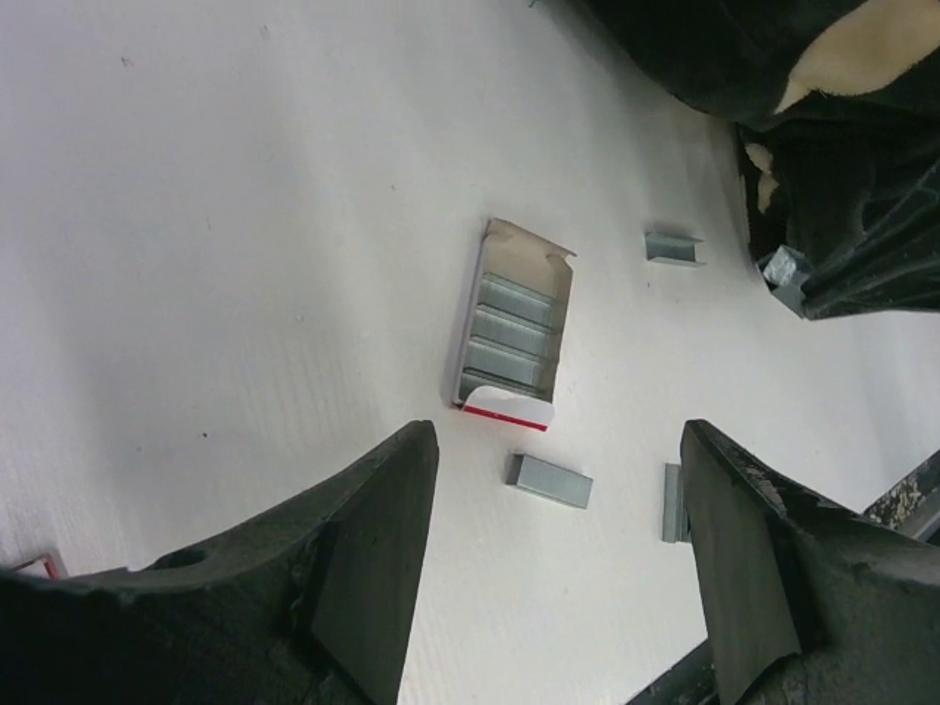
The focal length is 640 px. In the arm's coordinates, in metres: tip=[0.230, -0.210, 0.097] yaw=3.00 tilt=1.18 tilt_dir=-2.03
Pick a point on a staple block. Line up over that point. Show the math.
Staple block: at (551, 479)
Where the gripper would land: (402, 447)
Gap right in the image ≈ 0.061 m
Gap up in the image ≈ -0.011 m
Image right, in the arm's axes = (cos(yaw), sin(yaw)) = (cos(3.00), sin(3.00)) = (-0.990, 0.141)
Image up, in the arm's axes = (-sin(yaw), cos(yaw)) = (-0.141, -0.990)
Move = gap right * image right + gap up * image up = 0.061 * (-0.990, 0.141) + (-0.011) * (-0.141, -0.990) = (-0.059, 0.019) m
Target = tip + move = (0.230, -0.210) + (-0.059, 0.019) = (0.171, -0.191) m
Length of the move = sqrt((-0.059)^2 + 0.019^2) = 0.062 m
Lined up before the move (within 0.02 m)? 0.062 >= 0.02, so no
